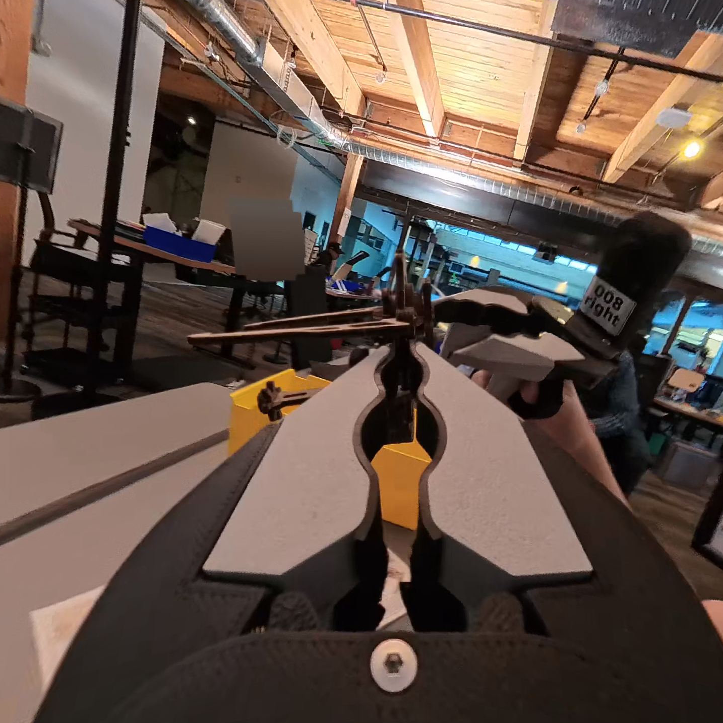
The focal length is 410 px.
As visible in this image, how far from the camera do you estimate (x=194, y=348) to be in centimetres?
361.3

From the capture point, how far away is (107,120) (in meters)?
4.955

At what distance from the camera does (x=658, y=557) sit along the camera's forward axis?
0.059m

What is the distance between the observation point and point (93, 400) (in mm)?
1945

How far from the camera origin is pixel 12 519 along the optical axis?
38.5 centimetres

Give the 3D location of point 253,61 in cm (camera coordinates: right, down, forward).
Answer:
(-98.8, -291.5, 433.0)

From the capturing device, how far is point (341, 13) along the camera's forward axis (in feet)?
14.692

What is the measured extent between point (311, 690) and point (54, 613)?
357mm

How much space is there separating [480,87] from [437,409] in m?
5.942

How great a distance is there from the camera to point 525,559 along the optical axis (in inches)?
2.42

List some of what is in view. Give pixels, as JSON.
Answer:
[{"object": "yellow bin", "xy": [258, 402]}]

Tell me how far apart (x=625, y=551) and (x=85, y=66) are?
6073mm

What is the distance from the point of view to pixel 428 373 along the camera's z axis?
4.42 inches

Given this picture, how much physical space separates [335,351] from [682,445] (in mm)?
3433

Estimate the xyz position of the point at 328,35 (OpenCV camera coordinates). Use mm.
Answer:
(-296, -3631, 4872)
